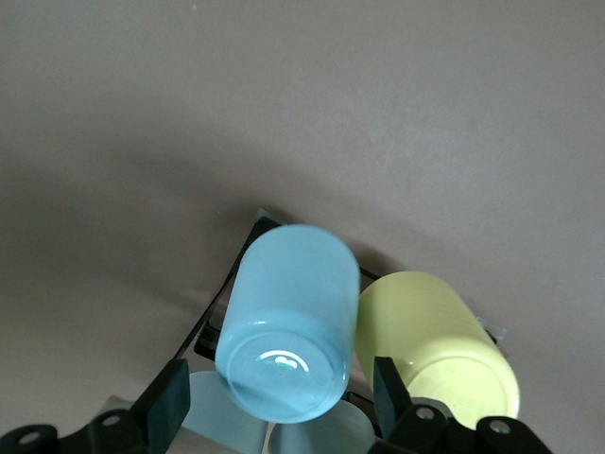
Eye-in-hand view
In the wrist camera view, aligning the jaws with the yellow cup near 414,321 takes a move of 6.6 cm to the right and 1.5 cm up.
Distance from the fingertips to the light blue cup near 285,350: 1.6 cm.
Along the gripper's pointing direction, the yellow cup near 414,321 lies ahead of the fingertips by 2.2 cm.
